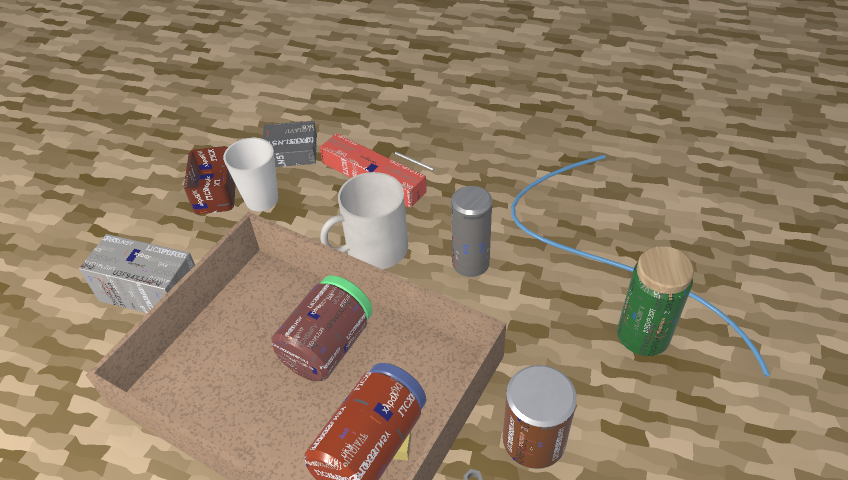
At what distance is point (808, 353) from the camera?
35.81 inches

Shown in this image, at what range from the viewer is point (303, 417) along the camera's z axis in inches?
34.46

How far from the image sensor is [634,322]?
0.876m

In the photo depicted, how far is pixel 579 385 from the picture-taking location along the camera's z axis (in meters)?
0.892

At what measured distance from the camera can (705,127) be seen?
3.951ft

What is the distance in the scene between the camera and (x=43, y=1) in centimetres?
156.8

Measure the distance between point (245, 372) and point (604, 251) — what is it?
52.4cm

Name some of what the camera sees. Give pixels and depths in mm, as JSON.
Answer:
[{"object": "box", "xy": [292, 142], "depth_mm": 1175}, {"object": "cup", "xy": [256, 179], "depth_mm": 1056}]

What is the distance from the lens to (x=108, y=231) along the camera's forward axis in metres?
1.100

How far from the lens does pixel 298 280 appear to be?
3.338 feet

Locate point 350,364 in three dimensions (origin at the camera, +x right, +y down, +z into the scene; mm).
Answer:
(-94, 160, 922)

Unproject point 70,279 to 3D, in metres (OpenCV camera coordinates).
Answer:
(-0.511, 0.057, 1.040)

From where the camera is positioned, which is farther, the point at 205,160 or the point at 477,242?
the point at 205,160

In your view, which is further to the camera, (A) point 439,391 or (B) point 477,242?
(B) point 477,242

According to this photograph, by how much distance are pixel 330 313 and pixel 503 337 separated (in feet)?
0.701

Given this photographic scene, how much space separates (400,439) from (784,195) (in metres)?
0.711

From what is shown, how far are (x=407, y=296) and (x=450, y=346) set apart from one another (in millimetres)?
86

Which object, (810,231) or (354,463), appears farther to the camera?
(810,231)
